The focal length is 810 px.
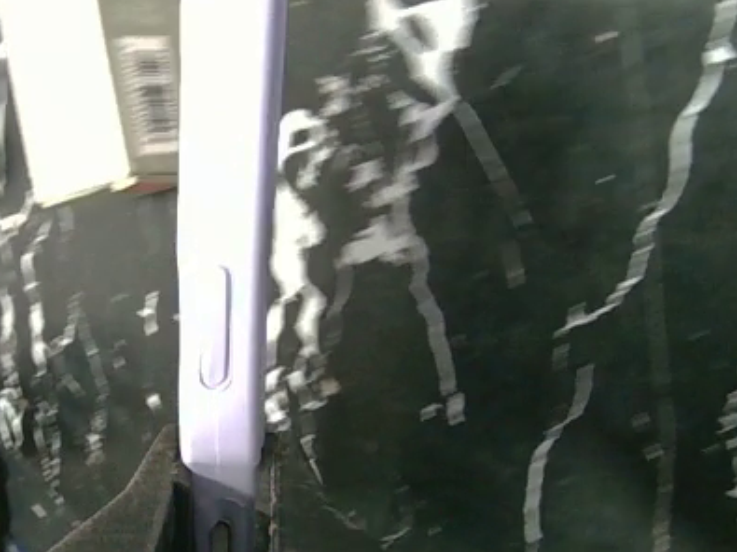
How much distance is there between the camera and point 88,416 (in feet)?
1.09

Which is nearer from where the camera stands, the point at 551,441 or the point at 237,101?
the point at 237,101

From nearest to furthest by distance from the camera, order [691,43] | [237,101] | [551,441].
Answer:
1. [237,101]
2. [691,43]
3. [551,441]

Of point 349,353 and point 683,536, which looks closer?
point 683,536

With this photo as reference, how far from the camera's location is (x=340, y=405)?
8.72 inches

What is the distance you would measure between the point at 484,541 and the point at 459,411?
0.106 feet

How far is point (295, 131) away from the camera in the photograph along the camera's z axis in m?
0.22

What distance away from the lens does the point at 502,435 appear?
18.6 cm

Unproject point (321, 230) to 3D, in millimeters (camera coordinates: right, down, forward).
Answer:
(-13, -12, 216)

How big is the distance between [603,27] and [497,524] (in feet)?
0.36

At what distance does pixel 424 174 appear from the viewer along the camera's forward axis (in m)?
0.19

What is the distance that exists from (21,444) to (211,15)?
35.7cm

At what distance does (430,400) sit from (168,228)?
0.12m

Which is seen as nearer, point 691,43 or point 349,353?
point 691,43

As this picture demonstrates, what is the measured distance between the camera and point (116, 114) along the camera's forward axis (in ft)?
0.72

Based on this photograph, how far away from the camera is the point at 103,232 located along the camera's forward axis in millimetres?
298

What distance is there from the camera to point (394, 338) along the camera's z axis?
0.20 metres

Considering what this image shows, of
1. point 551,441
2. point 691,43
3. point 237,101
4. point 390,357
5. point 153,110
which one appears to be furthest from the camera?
point 153,110

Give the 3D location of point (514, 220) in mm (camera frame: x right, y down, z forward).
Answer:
(30, -11, 176)

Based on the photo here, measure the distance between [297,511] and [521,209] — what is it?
9.6 centimetres

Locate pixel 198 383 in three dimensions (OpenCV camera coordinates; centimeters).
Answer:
(-2.4, 1.5, 11.0)

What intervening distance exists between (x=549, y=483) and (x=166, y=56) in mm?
153

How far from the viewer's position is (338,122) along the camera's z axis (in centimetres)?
20.6
